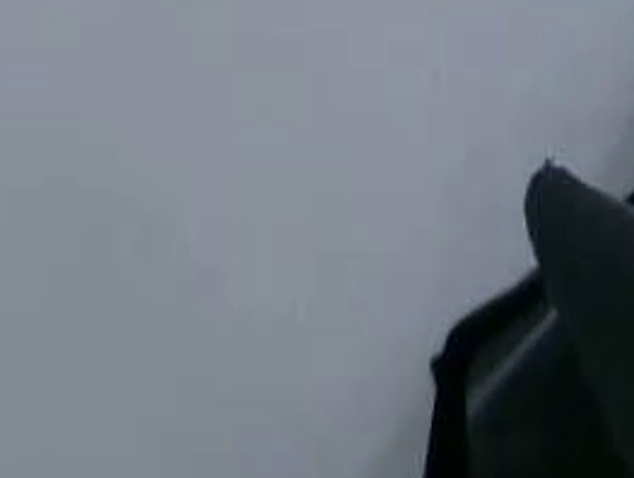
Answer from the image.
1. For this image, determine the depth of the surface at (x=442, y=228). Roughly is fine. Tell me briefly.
The surface at (x=442, y=228) lies at roughly 51 centimetres from the camera.
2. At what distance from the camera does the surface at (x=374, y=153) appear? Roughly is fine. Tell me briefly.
The z-distance from the camera to the surface at (x=374, y=153) is 50 centimetres.
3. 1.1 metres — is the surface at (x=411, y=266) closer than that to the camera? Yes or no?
Yes
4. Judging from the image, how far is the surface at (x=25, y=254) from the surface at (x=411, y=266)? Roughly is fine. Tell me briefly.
The surface at (x=25, y=254) and the surface at (x=411, y=266) sit about 24 centimetres from each other.
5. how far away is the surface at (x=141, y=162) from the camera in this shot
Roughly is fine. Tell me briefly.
The surface at (x=141, y=162) is at a depth of 47 centimetres.
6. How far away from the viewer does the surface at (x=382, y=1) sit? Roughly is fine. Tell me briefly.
The surface at (x=382, y=1) has a depth from the camera of 49 centimetres.
